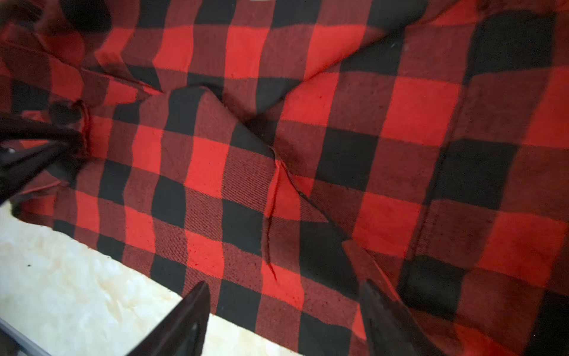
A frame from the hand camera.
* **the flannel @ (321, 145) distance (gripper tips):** 99 millimetres
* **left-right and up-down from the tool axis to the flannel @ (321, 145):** right 31 millimetres, up 40 millimetres
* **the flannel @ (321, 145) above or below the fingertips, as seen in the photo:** above
